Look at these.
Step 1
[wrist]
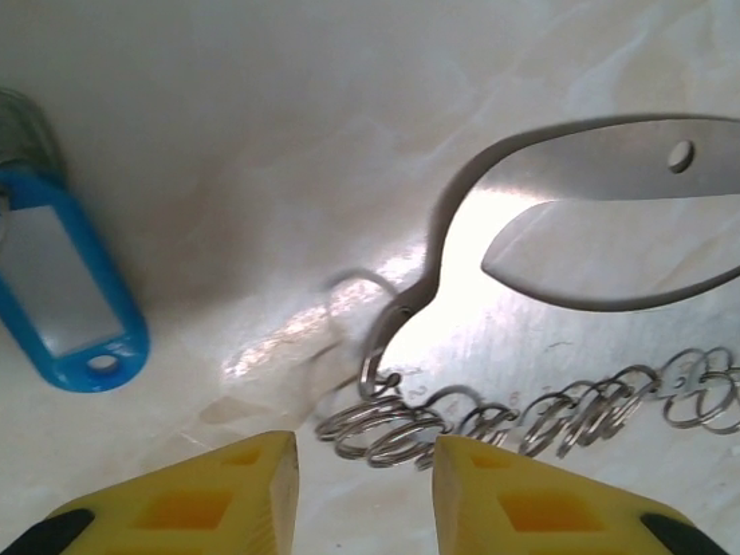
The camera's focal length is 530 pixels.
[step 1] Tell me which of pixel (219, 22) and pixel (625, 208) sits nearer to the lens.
pixel (219, 22)
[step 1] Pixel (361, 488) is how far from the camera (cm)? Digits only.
14.9
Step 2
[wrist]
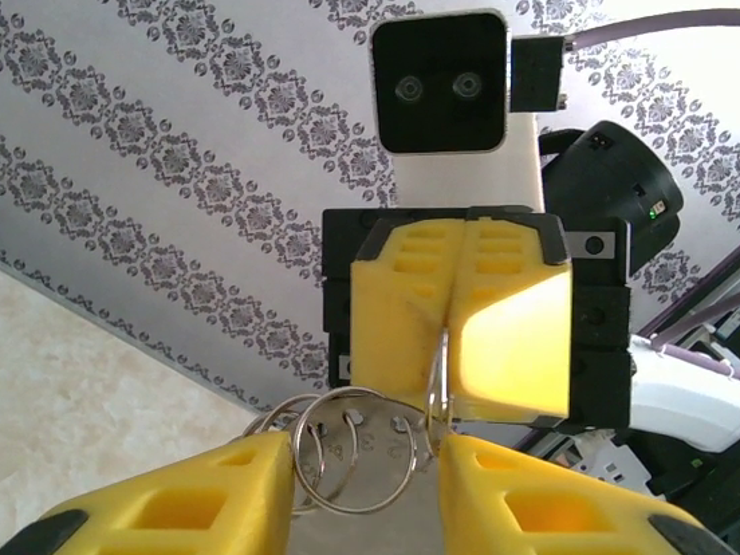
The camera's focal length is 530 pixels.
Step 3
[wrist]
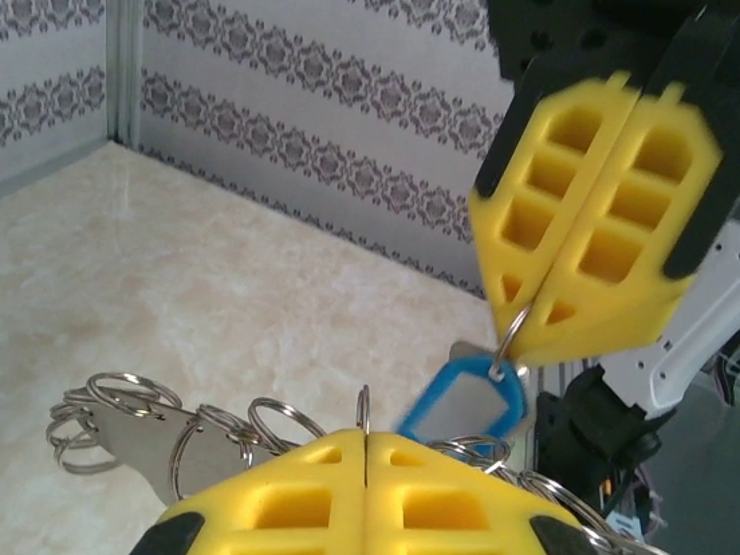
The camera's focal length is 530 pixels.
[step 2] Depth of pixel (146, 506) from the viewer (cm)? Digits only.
6.9
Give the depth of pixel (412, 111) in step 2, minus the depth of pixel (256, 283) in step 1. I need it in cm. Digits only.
5.9
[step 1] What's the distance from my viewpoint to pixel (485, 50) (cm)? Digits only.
10.4
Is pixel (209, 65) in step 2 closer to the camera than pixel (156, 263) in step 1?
nope
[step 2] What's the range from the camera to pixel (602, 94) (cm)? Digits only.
61.1
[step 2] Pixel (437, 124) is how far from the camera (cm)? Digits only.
17.1
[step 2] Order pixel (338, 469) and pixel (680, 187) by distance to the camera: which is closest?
pixel (338, 469)
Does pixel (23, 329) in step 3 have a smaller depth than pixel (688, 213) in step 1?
nope
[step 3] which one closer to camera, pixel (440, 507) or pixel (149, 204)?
pixel (440, 507)
